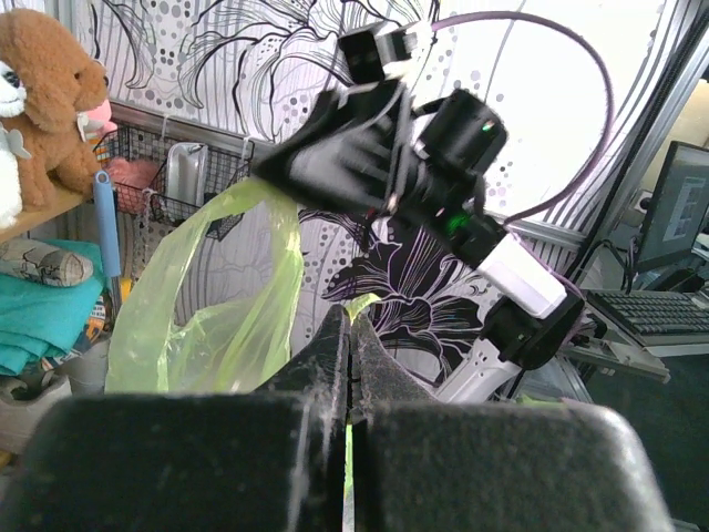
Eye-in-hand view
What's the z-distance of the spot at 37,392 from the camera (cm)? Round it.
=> 60 cm
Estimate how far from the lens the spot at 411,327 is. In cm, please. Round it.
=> 98 cm
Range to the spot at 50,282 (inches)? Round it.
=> 23 in
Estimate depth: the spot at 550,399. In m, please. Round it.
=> 1.09 m
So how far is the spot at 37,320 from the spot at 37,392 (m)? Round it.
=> 0.14 m
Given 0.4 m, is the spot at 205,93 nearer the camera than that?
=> no
